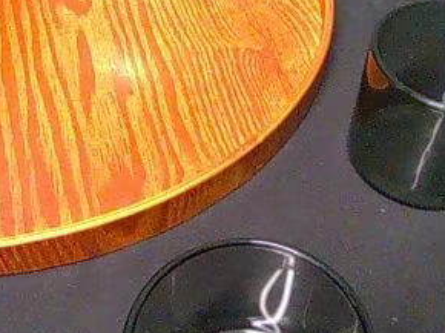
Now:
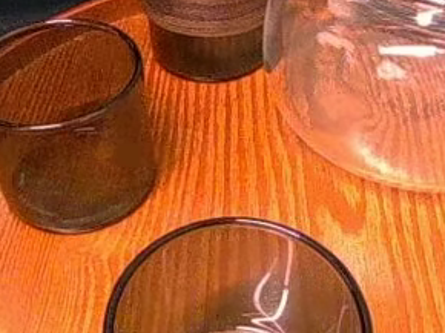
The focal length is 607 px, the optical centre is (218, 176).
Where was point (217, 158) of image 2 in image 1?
out of view
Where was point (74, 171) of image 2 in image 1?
out of view
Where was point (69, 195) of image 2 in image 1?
out of view
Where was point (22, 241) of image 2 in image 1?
out of view
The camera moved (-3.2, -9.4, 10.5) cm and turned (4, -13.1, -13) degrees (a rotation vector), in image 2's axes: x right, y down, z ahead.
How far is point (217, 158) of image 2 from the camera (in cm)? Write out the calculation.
Same point in image 1: out of view, so can't triangulate
Depth ~ 27.3 cm
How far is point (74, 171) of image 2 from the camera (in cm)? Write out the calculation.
Same point in image 1: out of view, so can't triangulate
Depth ~ 22.1 cm
